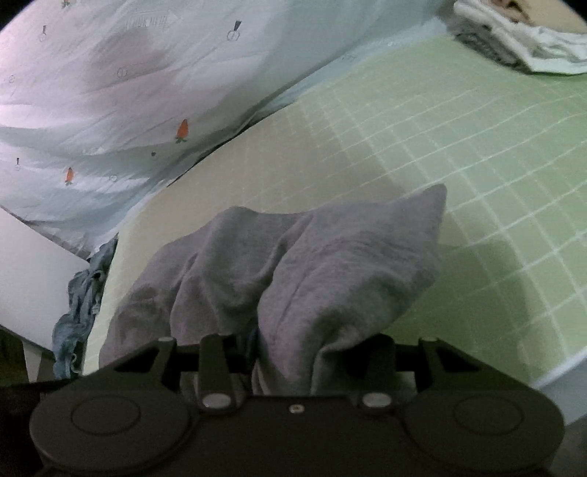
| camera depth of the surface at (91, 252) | 88.2 cm |
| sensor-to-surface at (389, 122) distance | 37.9 cm |
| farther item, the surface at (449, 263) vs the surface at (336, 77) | The surface at (336, 77) |
